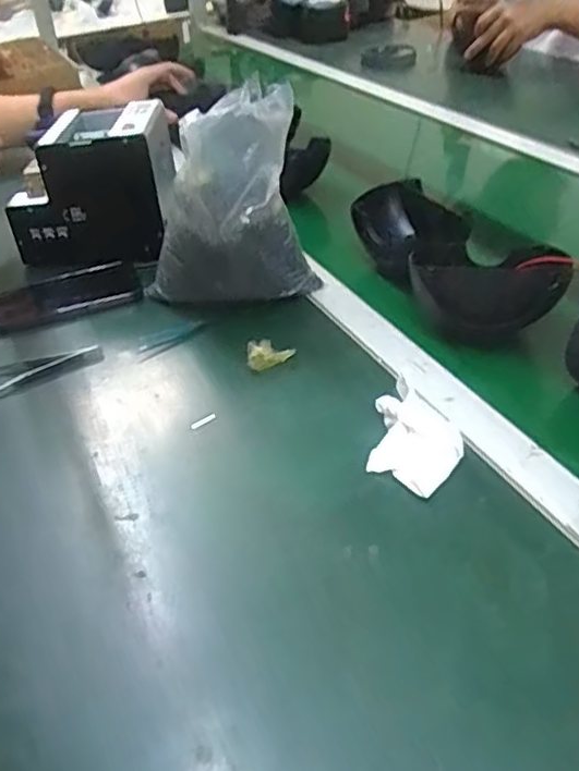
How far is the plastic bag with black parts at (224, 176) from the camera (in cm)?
64.7
